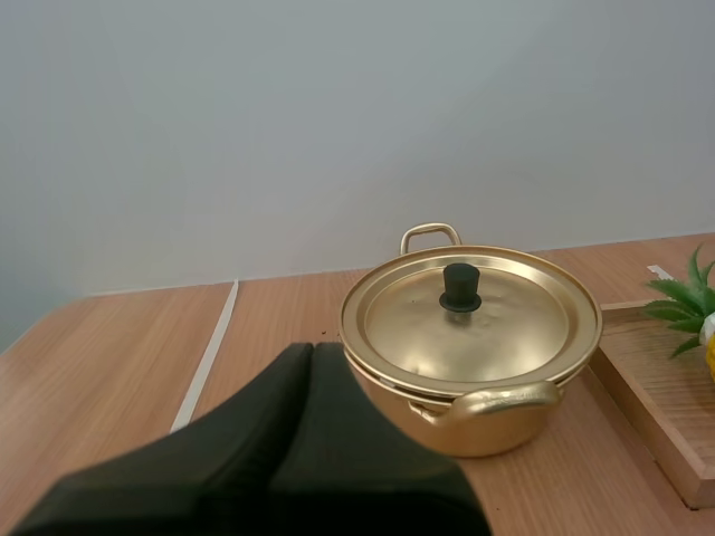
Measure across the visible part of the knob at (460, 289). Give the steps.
True size ≈ 3.2 cm
Endpoints: (460, 262), (460, 312)
Apparent size = 312 − 262 = 50 px
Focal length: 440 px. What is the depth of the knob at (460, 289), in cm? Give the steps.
Distance = focal length × true size / apparent size = 440 × 3.2 / 50 = 28.2 cm
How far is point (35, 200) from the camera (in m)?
0.460
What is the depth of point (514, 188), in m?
0.473
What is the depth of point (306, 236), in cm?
49.2
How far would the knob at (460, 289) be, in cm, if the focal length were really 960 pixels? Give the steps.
Distance = focal length × true size / apparent size = 960 × 3.2 / 50 = 61.4 cm
